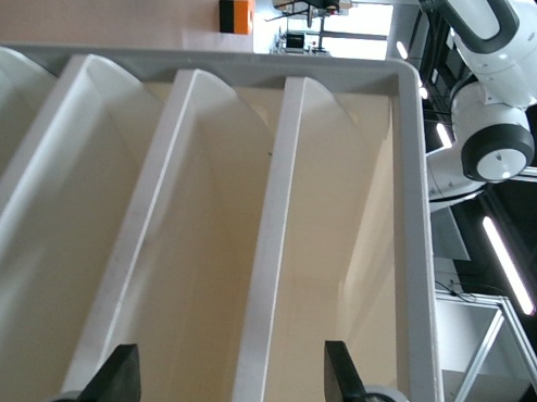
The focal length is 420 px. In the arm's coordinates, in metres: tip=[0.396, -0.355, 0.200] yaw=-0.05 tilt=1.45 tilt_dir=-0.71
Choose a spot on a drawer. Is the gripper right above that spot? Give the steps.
Drawer: pixel (267, 293)
Where the gripper would land: (233, 359)
Offset right in the picture ≈ 0.029 m
Offset up in the picture ≈ 0.005 m
Picture right, in the arm's axes = (cos(yaw), sin(yaw)) = (cos(-0.05), sin(-0.05)) = (0.999, -0.050)
Picture up, in the arm's axes = (-sin(yaw), cos(yaw)) = (0.050, 0.999)
Move = offset right × picture right + offset up × picture up = 0.029 × (0.999, -0.050) + 0.005 × (0.050, 0.999) = (0.029, 0.004) m
Goal = tip + move = (0.396, -0.355) + (0.029, 0.004) = (0.425, -0.351) m
Distance to move = √(0.029² + 0.004²) = 0.029 m
Lined up (within 0.02 m)? 0.029 ≥ 0.02, so no
